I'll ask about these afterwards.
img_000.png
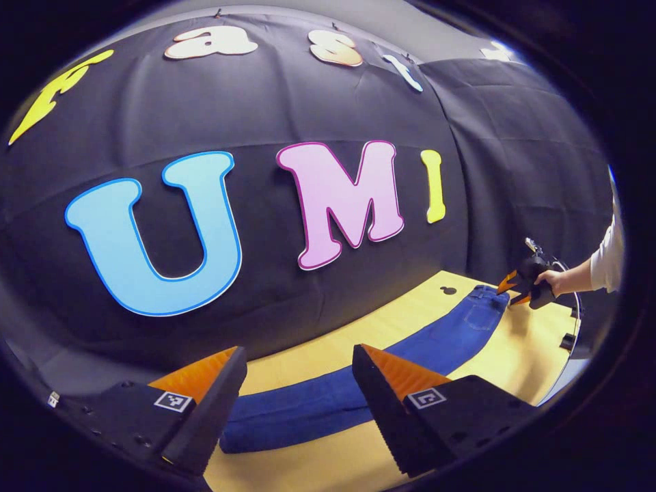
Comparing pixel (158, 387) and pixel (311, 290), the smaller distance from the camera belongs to pixel (158, 387).
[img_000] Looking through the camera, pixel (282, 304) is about 48.1 cm away.
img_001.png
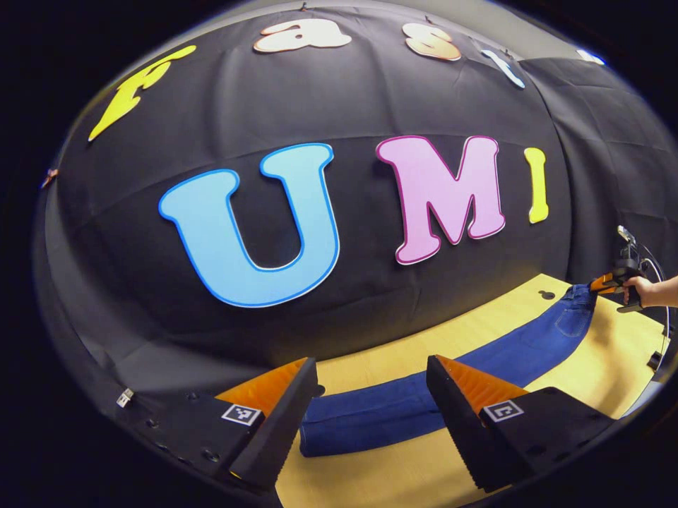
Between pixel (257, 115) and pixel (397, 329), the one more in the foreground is pixel (257, 115).
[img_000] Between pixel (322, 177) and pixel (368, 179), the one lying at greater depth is pixel (368, 179).
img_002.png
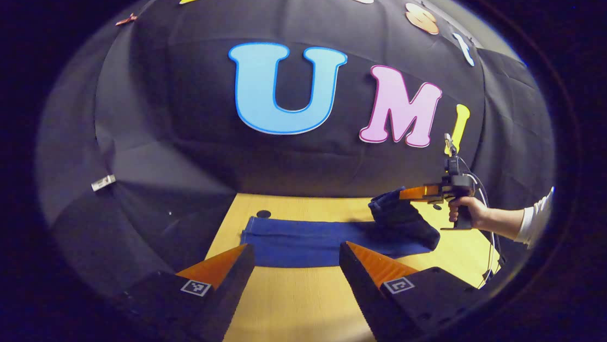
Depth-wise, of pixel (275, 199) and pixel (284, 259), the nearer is pixel (284, 259).
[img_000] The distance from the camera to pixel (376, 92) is 50.2 cm.
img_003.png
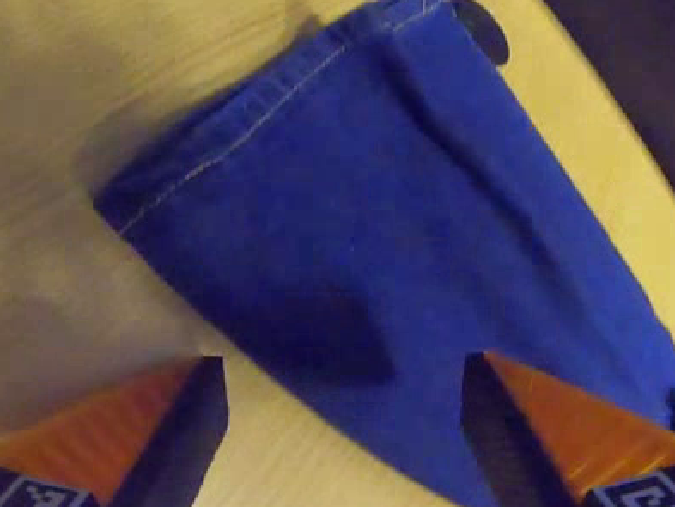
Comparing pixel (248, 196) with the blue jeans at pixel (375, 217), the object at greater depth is the blue jeans at pixel (375, 217).
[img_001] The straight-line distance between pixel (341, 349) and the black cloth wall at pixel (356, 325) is 10.8 cm.
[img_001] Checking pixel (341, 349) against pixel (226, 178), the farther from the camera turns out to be pixel (341, 349).
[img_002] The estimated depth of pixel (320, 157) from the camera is 58.3 cm.
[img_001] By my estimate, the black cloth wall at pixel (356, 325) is 52.0 cm from the camera.
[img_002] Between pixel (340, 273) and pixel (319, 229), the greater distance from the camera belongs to pixel (319, 229).
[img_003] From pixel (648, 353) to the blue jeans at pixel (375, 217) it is 22.9 cm.
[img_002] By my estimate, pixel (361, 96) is 47.3 cm from the camera.
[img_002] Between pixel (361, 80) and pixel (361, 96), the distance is 5.8 cm.
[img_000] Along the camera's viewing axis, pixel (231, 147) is 33.8 cm out.
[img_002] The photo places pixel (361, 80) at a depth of 44.4 cm.
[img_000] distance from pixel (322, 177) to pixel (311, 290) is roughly 29.7 cm
